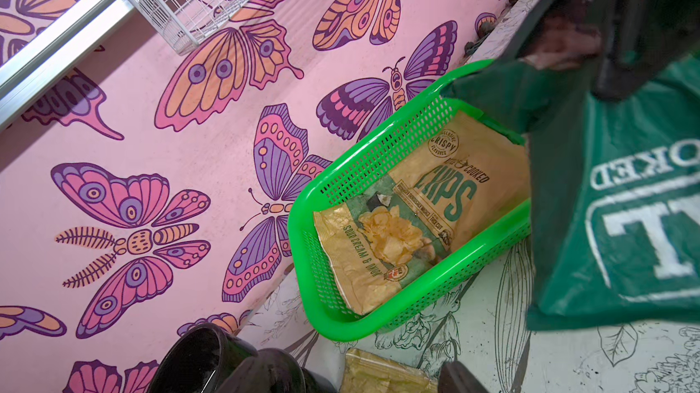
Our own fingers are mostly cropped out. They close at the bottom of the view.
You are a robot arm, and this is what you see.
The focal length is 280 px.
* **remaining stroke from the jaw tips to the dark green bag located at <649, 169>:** 5 centimeters.
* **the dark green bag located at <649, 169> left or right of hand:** Right.
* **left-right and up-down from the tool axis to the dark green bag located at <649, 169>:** Right: 12 centimeters; up: 5 centimeters.
